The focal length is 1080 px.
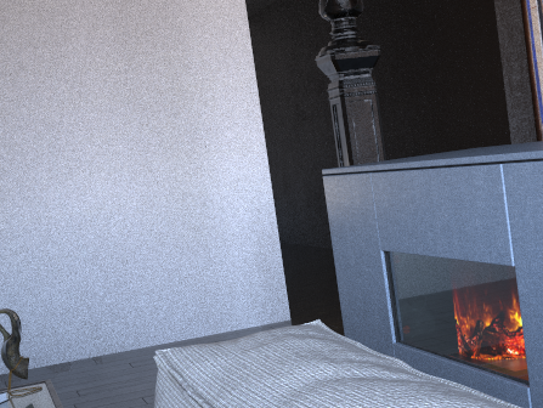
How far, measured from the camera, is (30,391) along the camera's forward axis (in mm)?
2723

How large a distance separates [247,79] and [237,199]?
2.16ft

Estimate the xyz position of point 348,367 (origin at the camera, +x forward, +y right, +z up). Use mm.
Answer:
(1212, 87, -185)

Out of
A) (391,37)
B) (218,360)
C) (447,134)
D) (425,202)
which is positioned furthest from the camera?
(391,37)

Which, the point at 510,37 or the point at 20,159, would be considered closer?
the point at 20,159

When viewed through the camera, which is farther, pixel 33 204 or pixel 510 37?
pixel 510 37

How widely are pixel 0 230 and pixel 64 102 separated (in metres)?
0.73

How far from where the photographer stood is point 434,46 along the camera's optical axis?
7.24 m

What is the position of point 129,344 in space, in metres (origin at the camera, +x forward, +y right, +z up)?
(5.78, -0.75, -0.75)

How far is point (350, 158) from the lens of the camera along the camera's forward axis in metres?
4.06

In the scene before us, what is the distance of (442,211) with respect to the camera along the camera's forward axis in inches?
113

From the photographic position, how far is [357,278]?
3625 millimetres

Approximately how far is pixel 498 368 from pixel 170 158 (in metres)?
3.38

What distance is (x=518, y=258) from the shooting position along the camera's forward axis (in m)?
2.50

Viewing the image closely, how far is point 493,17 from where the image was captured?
6.38m

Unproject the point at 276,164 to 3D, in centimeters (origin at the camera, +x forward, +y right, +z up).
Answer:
(1141, 6, 41)

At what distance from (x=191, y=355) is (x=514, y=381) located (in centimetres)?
135

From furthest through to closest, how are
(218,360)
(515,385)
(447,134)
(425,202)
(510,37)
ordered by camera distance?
(447,134)
(510,37)
(425,202)
(515,385)
(218,360)

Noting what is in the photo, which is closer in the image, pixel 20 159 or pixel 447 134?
pixel 20 159

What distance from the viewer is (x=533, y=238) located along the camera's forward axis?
95.2 inches

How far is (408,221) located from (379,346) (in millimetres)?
578

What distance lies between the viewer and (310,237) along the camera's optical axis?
10621 millimetres

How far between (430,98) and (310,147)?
9.47ft
